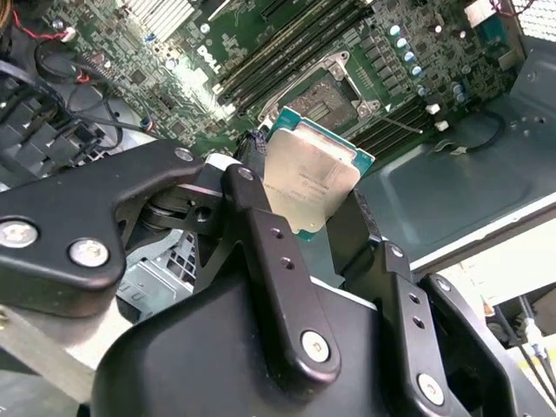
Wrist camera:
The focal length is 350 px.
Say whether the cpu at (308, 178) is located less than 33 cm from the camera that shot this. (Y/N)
Y
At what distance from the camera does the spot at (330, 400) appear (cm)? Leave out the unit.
6.4
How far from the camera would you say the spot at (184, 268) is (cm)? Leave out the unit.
37.7
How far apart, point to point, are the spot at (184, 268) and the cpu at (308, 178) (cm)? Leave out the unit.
26.7
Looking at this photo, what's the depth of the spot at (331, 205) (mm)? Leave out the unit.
158
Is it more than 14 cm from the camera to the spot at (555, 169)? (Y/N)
Y
